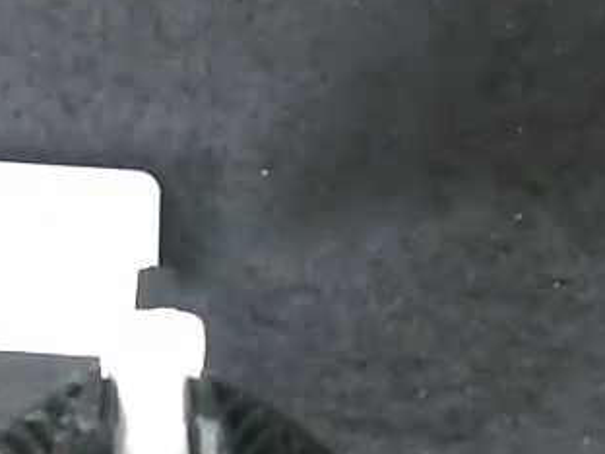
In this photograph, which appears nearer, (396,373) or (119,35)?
(119,35)

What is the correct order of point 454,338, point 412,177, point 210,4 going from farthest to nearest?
point 454,338 > point 412,177 > point 210,4

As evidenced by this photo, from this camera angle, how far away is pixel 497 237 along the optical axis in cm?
16.7

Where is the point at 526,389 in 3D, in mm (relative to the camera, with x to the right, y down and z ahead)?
(47, 34, 190)

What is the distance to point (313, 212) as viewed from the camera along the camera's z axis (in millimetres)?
161

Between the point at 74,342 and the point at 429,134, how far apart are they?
0.232 feet

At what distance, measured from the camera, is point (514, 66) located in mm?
147

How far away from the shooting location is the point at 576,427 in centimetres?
19.8

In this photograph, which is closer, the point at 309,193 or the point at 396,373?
the point at 309,193

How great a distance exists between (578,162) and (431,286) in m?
0.035

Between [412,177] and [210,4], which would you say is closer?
[210,4]

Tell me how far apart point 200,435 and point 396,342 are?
0.226 feet

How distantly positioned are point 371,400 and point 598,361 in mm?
46

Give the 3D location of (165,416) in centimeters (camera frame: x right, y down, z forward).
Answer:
(-2.0, 2.7, 12.5)

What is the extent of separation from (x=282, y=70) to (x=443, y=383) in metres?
0.080

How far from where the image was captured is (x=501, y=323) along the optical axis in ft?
0.588

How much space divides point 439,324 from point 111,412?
77mm

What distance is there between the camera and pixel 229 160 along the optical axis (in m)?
0.154

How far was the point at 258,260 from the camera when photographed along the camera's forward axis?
0.167 m

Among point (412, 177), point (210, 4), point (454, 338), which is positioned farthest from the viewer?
point (454, 338)

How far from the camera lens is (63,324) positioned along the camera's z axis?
0.490ft

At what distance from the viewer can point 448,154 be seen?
0.510 feet

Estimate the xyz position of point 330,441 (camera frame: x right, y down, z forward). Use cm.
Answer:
(0.6, 4.8, 19.8)
